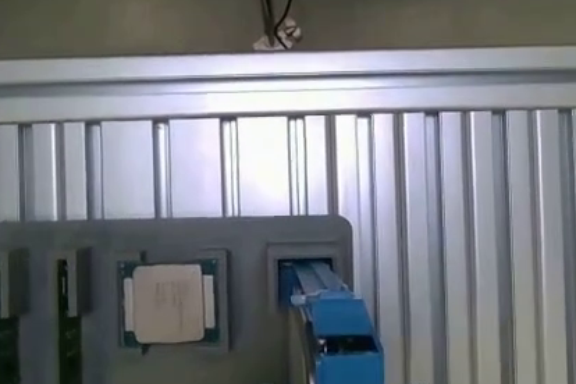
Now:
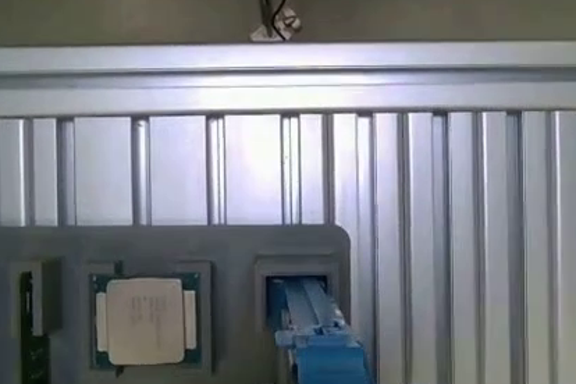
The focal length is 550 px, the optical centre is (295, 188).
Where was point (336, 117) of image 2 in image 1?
[337, 118]
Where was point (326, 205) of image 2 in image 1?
[330, 198]
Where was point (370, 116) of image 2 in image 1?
[369, 116]
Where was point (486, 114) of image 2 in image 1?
[474, 114]
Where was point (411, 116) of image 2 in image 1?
[405, 116]
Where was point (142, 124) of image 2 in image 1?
[162, 127]
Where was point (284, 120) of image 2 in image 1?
[290, 121]
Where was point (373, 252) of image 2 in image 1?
[373, 239]
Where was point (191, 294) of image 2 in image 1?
[209, 278]
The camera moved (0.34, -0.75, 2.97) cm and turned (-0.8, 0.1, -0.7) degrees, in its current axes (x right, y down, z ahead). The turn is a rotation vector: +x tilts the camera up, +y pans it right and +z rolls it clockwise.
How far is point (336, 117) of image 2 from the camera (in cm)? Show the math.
Same point in image 1: (337, 118)
Lens distortion: small
With the camera's turn undone = (337, 118) rotated by (0.8, -0.1, 0.7) degrees = (337, 111)
Parallax in y = 111 - 117 = -6 px, too small to triangulate
Estimated depth ≈ 29.0 cm
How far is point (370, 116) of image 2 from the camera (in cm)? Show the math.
Same point in image 1: (369, 116)
Lens distortion: small
With the camera's turn undone = (369, 116) rotated by (0.8, -0.1, 0.7) degrees = (369, 109)
Parallax in y = 109 - 116 = -7 px, too small to triangulate
Estimated depth ≈ 29.1 cm
